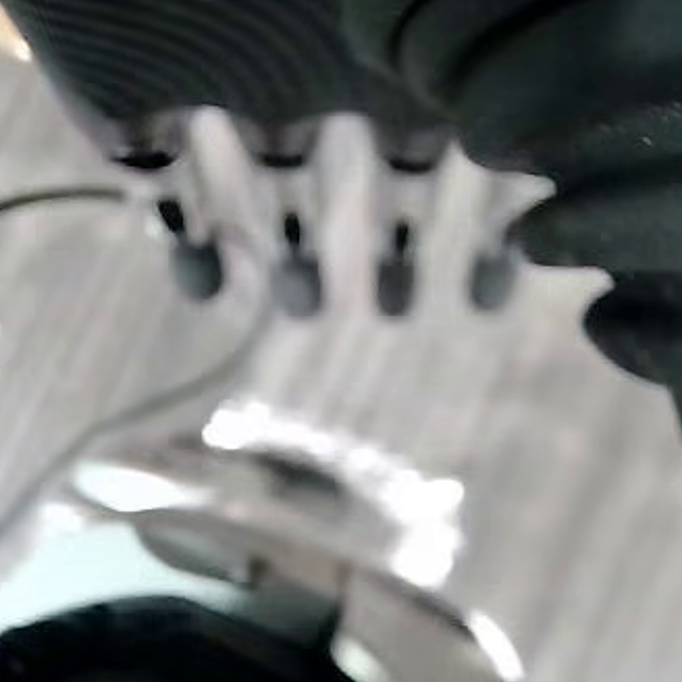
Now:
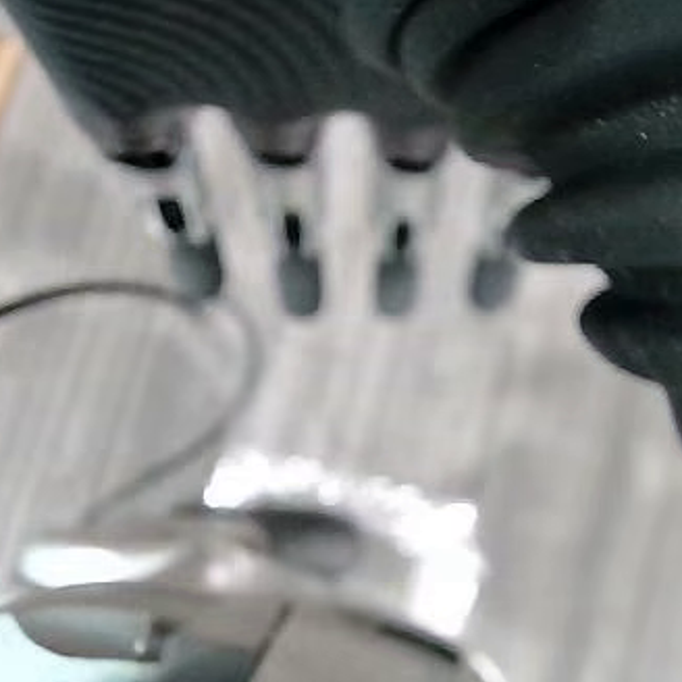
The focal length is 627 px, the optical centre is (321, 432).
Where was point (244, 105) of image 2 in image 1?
on the gripper
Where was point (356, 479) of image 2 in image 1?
[350, 443]
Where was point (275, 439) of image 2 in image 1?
[278, 393]
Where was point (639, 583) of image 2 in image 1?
[608, 580]
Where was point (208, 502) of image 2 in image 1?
[207, 439]
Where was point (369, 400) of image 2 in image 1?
[376, 364]
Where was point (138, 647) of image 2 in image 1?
moved
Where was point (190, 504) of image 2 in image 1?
[187, 437]
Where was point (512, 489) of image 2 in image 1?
[501, 472]
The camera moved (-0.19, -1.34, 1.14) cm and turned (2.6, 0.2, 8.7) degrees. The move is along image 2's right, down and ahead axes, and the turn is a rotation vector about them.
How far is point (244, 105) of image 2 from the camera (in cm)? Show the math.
In image 1: it moves with the camera, so can't triangulate
Depth ≈ 9.0 cm
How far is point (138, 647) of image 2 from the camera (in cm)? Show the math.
In image 1: it moved, so can't triangulate
Depth ≈ 9.5 cm
